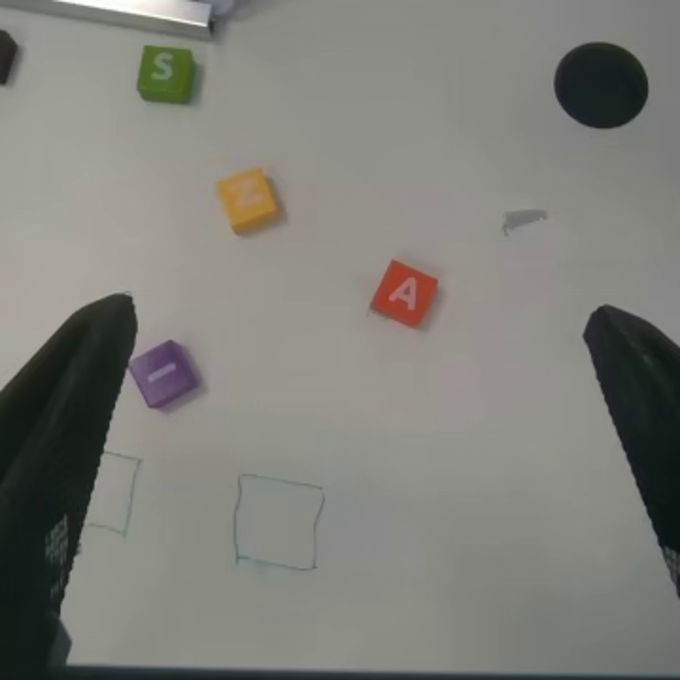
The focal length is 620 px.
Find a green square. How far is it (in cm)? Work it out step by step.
Position in the image: (169, 65)
Edge pixels: (140, 72), (193, 78)
Apparent span = sqrt((193 - 140)^2 + (78 - 72)^2) = 53 px
Physical span: about 3.3 cm
Depth = focal length * physical span / apparent span = 620 * 3.3 / 53 = 38.6 cm
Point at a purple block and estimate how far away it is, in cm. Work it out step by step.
Position in the image: (163, 374)
Edge pixels: (139, 387), (188, 362)
Apparent span = sqrt((188 - 139)^2 + (387 - 362)^2) = 55 px
Physical span: about 3.1 cm
Depth = focal length * physical span / apparent span = 620 * 3.1 / 55 = 34.9 cm
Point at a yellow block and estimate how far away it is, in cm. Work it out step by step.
Position in the image: (244, 189)
Edge pixels: (238, 175), (259, 228)
Apparent span = sqrt((259 - 238)^2 + (228 - 175)^2) = 57 px
Physical span: about 3.4 cm
Depth = focal length * physical span / apparent span = 620 * 3.4 / 57 = 37.0 cm
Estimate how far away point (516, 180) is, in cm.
38.1
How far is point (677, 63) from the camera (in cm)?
39.0
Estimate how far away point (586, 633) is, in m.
0.341
